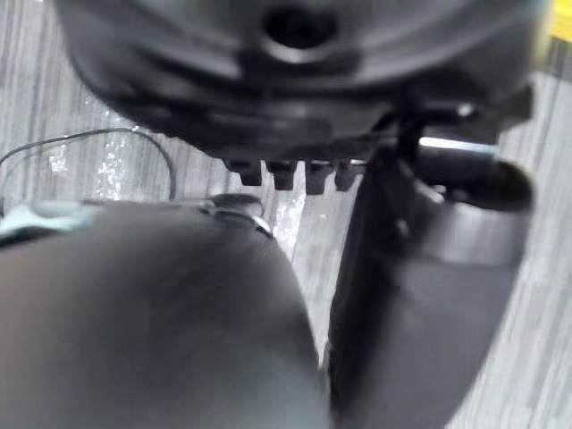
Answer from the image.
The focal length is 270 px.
- How far does the camera sit from the surface at (540, 25) in inches?
- 3 in
- Can you measure the surface at (256, 126) to the surface at (314, 272) in inches?
- 24 in
- Quick one: depth of the surface at (540, 325) in inches?
- 30 in
- How far from the camera would you say the surface at (314, 272) is in inches?
- 25 in
